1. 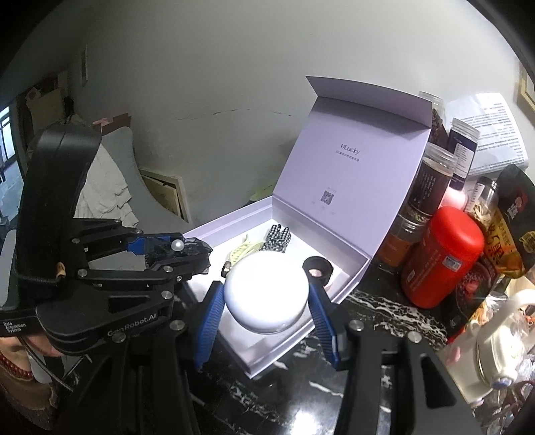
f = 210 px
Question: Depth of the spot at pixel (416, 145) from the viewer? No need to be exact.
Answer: About 9 in

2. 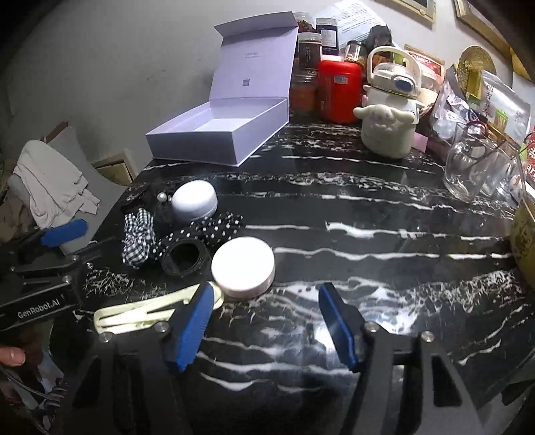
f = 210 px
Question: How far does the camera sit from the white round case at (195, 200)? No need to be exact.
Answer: About 8 in

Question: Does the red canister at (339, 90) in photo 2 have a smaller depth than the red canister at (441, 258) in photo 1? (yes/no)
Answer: No

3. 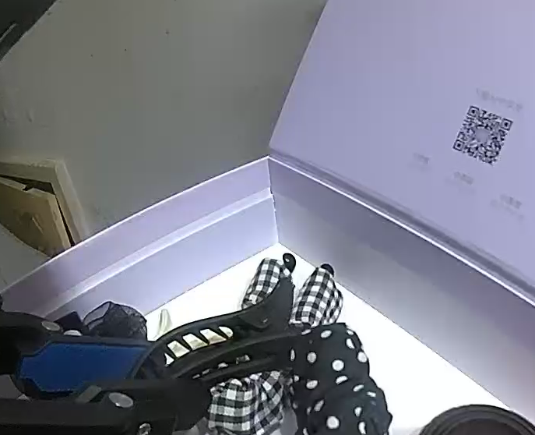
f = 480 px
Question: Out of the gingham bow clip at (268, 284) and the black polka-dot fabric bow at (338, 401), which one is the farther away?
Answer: The gingham bow clip

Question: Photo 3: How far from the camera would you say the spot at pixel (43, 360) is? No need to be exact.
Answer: About 5 in

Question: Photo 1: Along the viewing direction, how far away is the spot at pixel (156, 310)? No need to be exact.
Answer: About 4 in

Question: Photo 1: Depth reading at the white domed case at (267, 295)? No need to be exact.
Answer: About 4 in

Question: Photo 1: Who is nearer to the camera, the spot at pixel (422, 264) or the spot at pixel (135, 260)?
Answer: The spot at pixel (422, 264)

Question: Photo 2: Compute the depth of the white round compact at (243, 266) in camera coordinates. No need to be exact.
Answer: About 6 in

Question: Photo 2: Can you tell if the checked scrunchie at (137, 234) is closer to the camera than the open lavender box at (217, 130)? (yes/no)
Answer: Yes

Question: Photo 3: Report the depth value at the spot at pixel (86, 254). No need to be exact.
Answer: About 8 in

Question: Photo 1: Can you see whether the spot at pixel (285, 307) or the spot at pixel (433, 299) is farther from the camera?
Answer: The spot at pixel (433, 299)

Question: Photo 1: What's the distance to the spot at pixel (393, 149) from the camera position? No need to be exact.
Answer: About 10 in

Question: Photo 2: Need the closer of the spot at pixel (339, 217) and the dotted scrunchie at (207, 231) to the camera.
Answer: The dotted scrunchie at (207, 231)

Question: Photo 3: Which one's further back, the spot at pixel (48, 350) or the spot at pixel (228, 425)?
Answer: The spot at pixel (228, 425)

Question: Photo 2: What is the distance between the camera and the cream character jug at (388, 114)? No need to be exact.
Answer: About 9 in

